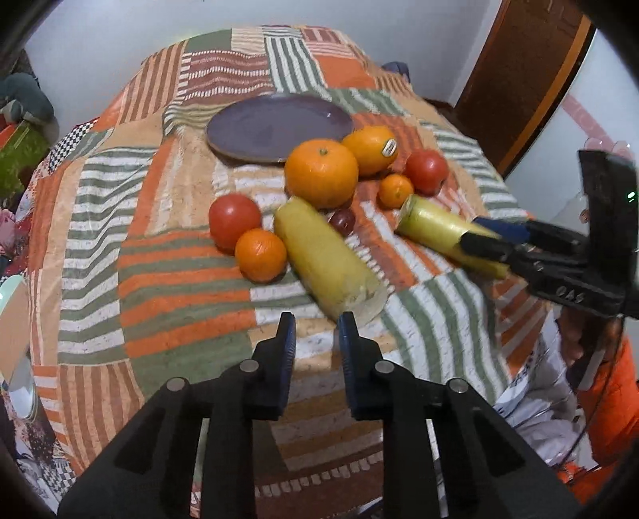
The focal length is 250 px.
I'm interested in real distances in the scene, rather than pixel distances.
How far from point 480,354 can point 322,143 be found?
22.1 centimetres

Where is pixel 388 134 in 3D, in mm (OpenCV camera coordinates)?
(68, -123, 218)

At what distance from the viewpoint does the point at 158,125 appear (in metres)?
0.290

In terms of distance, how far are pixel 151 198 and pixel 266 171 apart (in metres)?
0.132

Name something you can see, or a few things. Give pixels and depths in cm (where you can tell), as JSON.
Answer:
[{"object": "wooden door", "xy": [519, 79]}, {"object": "empty purple plate", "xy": [280, 125], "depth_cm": 29.0}]

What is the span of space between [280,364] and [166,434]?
47 millimetres

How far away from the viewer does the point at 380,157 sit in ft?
0.717

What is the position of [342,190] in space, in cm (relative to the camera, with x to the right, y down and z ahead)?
(1.8, -5.7, 20.3)

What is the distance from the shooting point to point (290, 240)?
16.7 cm

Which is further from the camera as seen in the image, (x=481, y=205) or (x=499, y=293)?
(x=481, y=205)

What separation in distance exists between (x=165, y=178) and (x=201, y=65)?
0.327 metres

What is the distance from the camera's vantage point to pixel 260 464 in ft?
0.340

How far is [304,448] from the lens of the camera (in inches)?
4.39

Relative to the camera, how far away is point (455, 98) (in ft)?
5.379

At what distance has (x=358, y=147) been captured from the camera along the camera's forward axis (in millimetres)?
218

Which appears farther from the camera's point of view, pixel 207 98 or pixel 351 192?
pixel 207 98

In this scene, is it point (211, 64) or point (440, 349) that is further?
point (211, 64)

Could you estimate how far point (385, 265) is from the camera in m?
0.182
